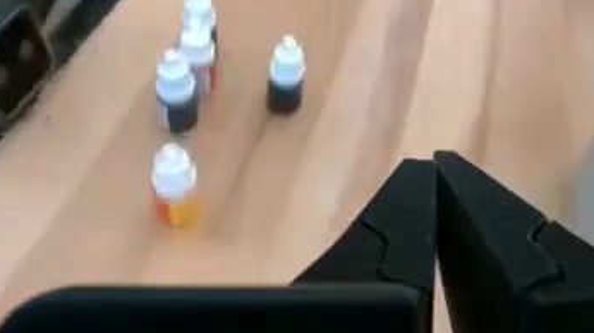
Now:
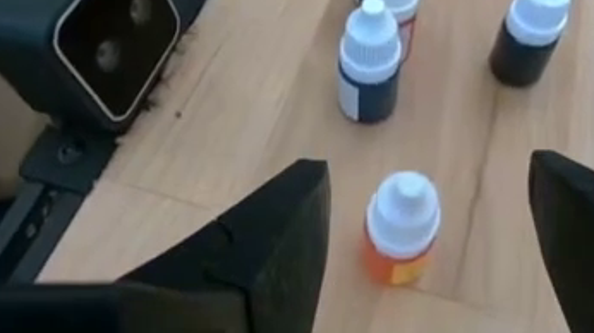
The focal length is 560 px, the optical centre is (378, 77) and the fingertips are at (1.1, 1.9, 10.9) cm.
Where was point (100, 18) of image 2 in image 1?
out of view
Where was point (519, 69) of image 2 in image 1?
[277, 103]
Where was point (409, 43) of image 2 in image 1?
[211, 83]
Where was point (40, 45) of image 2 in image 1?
out of view
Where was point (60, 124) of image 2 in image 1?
out of view
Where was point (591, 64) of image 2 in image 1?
[335, 104]
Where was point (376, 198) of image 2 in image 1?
[156, 161]
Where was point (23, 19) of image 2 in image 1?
out of view
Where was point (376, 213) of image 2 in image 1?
[155, 170]
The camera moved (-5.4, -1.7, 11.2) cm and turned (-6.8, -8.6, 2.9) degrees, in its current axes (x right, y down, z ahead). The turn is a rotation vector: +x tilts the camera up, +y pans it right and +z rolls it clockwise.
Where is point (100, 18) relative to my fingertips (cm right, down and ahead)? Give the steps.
In image 1: out of view, so can't triangulate
Estimated depth ~ 15.1 cm
Right of the camera = (x - centre x) * depth / focal length = (100 - 378) * 15.1 / 560 = -7.5 cm
Down from the camera = (y - centre y) * depth / focal length = (18 - 77) * 15.1 / 560 = -1.6 cm
From the fingertips = (right, down, depth) - fingertips = (-7.5, -1.6, 15.1) - (1.1, 1.9, 10.9) = (-8.6, -3.5, 4.2) cm
Between the fingers? no
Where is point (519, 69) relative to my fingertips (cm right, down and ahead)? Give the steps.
In image 1: (277, 103)
Lens distortion: small
Without the rotation = (277, 103) rotated by (6.8, 8.6, -2.9) degrees = (362, 39)
Disparity in x = 362 - 519 = -157 px
Pixels from centre = 362 - 378 = -16 px
Depth = (focal length * move right - pixels from centre * move ahead) / disparity = (560 * (-5.4) - (-16) * 11.2) / (-157) = (-3024 - (-179.2)) / (-157) = -2844.8 / (-157) = 18.1 cm
Right of the camera = (x - centre x) * depth / focal length = (519 - 378) * 18.1 / 560 = 4.6 cm
Down from the camera = (y - centre y) * depth / focal length = (69 - 77) * 18.1 / 560 = -0.3 cm
From the fingertips = (right, down, depth) - fingertips = (4.6, -0.3, 18.1) - (1.1, 1.9, 10.9) = (3.5, -2.2, 7.2) cm
Between the fingers? no
